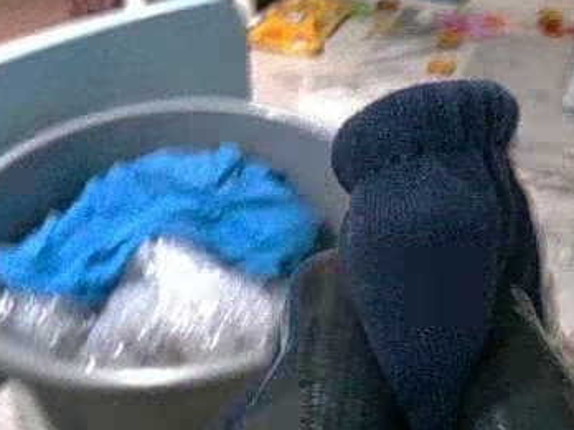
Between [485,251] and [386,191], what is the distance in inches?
0.46

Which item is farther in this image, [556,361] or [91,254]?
[91,254]

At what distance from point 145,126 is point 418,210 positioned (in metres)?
0.56

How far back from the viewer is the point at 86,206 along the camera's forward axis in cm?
55.3

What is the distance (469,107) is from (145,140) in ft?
1.82

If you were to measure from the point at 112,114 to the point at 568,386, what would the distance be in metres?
0.57

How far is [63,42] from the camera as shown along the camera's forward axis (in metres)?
0.59

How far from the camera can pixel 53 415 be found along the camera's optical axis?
1.348 feet

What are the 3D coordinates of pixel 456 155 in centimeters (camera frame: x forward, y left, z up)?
(7.2, -1.8, 0.6)

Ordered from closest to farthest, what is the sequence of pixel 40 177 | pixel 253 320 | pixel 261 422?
pixel 261 422 < pixel 253 320 < pixel 40 177

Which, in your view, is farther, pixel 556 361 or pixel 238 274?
pixel 238 274

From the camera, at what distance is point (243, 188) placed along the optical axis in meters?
0.56

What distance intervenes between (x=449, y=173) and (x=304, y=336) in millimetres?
24

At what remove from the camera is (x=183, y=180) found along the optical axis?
55.6 centimetres

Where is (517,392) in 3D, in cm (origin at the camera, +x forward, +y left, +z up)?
(6.1, -2.2, -1.7)

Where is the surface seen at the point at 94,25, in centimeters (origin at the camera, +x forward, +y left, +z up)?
(61.9, 16.7, 16.7)

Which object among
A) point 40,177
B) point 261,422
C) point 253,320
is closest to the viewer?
point 261,422

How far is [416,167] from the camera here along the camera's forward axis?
0.07 meters

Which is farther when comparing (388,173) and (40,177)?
(40,177)

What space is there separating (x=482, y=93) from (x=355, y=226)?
2.2 centimetres

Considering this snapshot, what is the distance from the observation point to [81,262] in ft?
1.55

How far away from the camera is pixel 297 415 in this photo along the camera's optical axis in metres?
0.06

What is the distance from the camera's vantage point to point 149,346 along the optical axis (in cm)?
42.2
